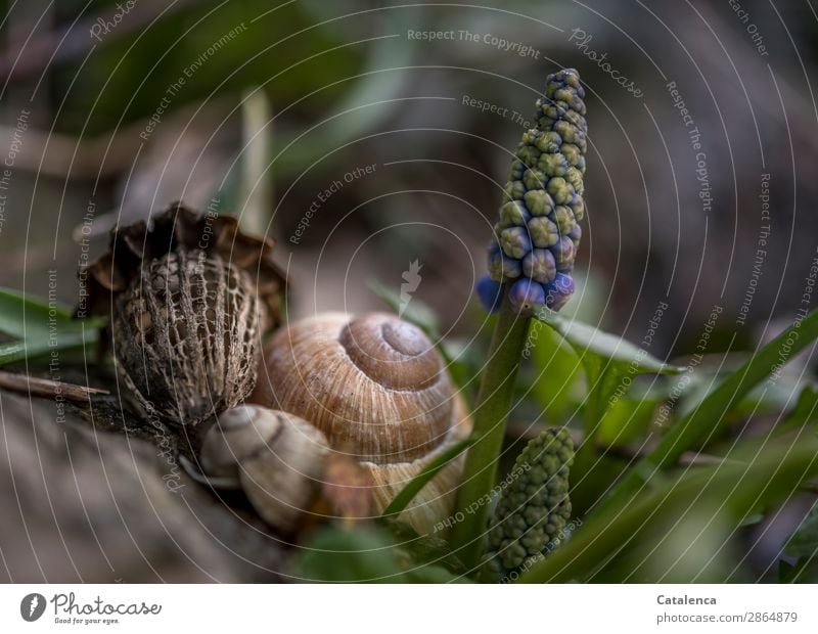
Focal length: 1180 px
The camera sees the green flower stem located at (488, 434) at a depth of 18.9 centimetres.
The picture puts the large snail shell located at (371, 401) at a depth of 19.2 centimetres.
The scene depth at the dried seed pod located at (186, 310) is 19.0 centimetres.
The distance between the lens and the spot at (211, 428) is 18.6 centimetres.
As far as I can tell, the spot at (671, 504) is 17.3 centimetres from the camera.
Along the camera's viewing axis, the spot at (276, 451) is 18.1 centimetres out.
